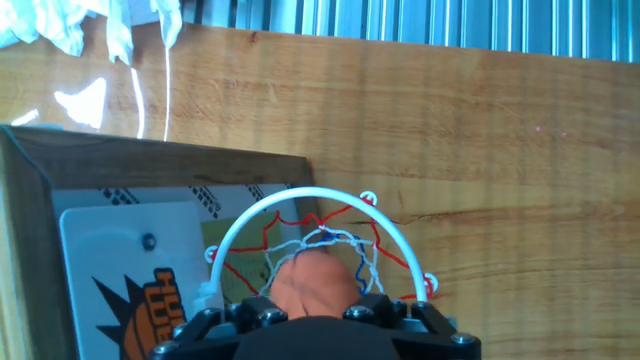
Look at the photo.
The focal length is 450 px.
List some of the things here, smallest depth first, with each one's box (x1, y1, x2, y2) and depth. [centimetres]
wooden box: [0, 126, 311, 359]; 19.7 cm
mini basketball hoop: [196, 187, 438, 309]; 28.2 cm

